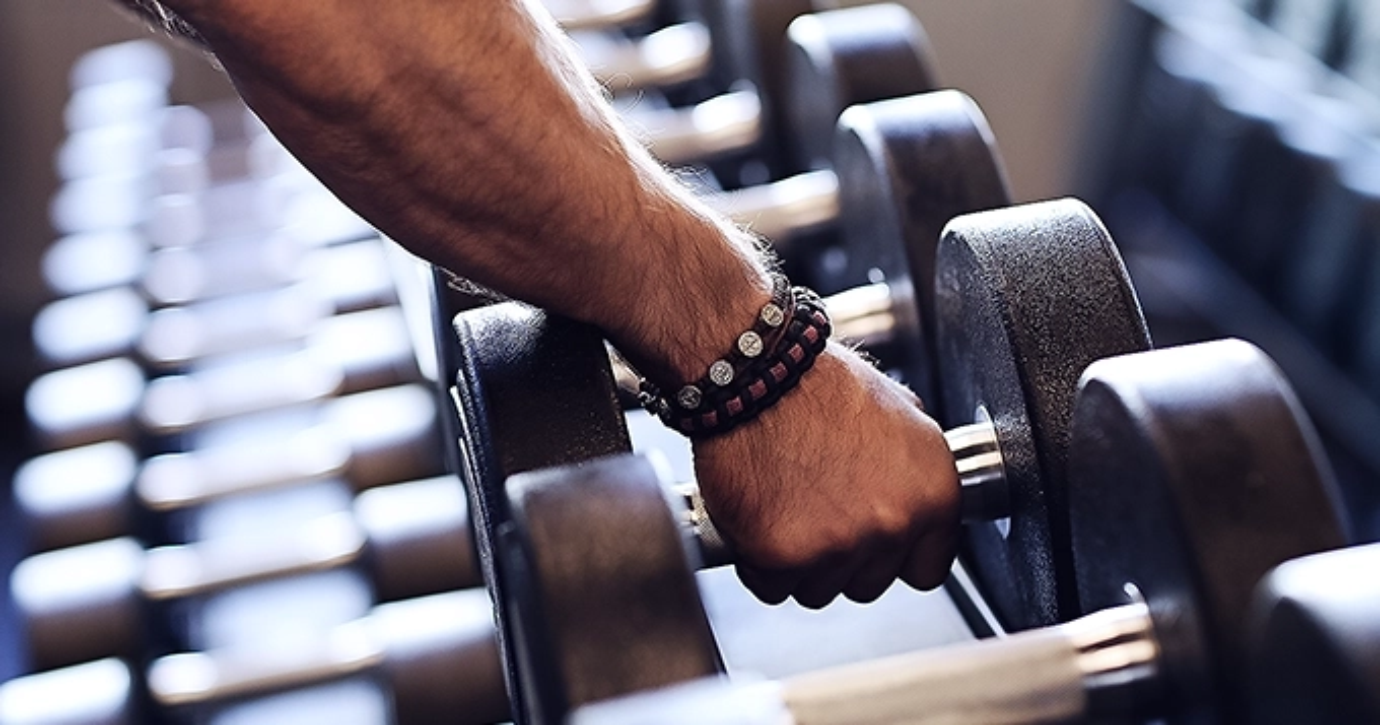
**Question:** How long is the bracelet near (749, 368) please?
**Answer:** 0.073 meters.

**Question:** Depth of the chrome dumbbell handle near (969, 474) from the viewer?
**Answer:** 0.891 meters.

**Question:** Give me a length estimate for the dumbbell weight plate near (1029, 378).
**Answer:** 0.156 meters.

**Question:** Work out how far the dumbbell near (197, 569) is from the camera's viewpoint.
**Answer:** 1.179 meters.

